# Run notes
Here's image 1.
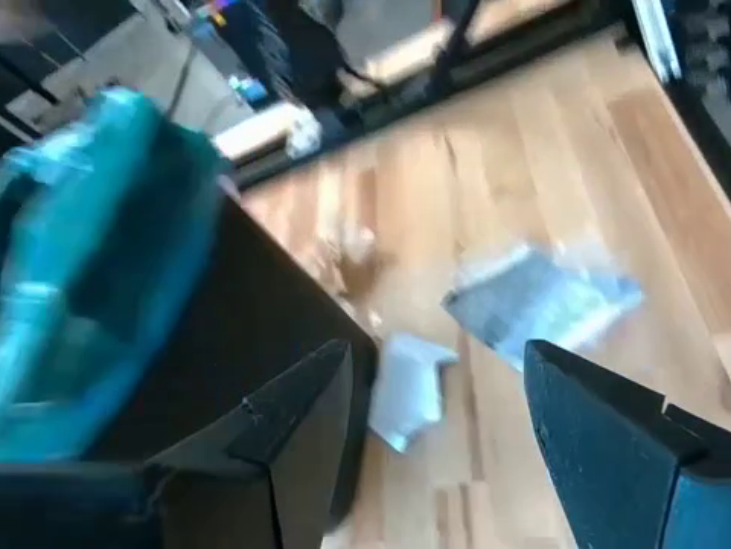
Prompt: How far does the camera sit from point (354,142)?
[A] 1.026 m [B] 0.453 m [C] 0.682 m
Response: C

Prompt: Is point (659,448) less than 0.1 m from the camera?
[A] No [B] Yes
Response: B

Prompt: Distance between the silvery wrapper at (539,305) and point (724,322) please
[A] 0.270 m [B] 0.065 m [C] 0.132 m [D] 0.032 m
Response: C

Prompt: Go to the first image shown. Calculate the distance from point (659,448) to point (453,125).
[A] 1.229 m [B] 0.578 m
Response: B

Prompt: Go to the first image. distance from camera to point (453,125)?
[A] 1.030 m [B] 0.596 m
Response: B

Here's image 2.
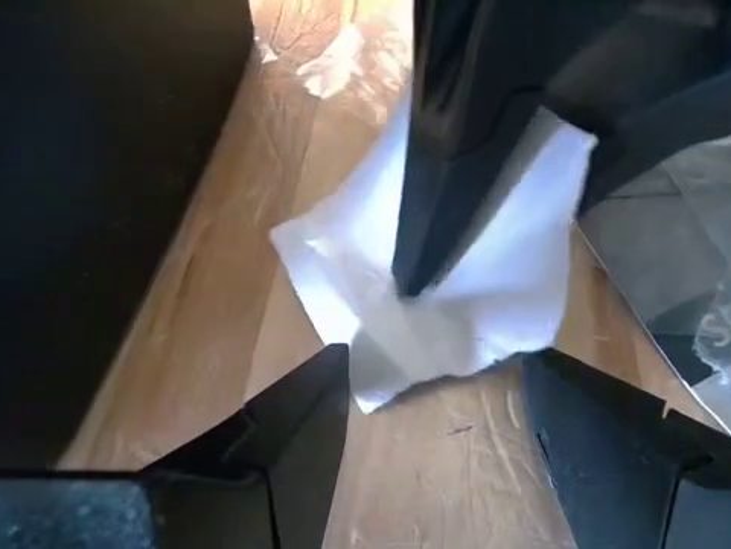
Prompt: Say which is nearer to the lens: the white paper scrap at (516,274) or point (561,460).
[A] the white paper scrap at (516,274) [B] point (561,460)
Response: B

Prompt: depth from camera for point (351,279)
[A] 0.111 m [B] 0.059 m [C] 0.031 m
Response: A

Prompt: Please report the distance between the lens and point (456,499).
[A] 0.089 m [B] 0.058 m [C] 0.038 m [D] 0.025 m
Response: A

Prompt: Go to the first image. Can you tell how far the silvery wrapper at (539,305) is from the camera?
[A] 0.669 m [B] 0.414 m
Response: B

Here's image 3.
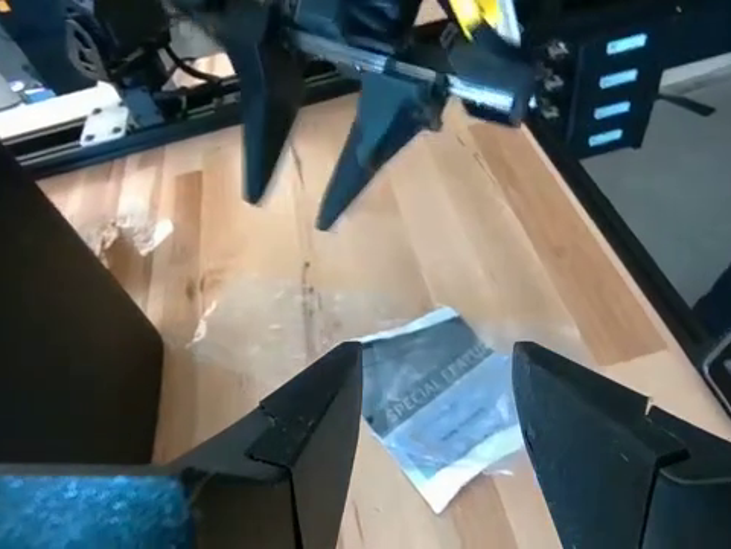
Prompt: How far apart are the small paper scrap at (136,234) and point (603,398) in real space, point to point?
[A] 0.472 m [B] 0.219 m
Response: A

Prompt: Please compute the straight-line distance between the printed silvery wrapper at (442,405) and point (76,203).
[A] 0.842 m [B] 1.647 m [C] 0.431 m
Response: C

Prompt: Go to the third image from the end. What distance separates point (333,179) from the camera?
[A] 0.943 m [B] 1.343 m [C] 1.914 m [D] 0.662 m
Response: D

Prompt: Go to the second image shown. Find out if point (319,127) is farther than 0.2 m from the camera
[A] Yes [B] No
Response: B

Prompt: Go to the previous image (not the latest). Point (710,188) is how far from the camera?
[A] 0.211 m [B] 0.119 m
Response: B

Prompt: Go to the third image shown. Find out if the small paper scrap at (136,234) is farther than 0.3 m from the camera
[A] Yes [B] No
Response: A

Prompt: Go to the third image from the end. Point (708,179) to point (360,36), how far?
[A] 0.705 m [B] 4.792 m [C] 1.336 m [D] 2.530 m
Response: D

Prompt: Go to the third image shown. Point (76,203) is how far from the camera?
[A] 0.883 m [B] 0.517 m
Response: B

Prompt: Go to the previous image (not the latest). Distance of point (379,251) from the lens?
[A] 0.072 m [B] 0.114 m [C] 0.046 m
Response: B

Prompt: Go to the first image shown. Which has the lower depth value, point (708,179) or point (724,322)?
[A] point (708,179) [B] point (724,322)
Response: B

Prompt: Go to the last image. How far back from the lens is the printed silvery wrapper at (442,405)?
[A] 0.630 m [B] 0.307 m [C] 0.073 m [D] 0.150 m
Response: B

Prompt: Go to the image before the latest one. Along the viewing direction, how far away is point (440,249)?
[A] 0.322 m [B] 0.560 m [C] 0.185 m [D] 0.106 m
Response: D

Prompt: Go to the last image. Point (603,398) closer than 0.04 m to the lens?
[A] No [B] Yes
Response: A

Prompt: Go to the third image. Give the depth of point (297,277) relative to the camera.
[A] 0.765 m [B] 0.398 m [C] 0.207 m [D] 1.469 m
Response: B

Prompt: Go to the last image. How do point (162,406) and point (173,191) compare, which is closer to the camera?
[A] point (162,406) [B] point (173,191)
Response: A

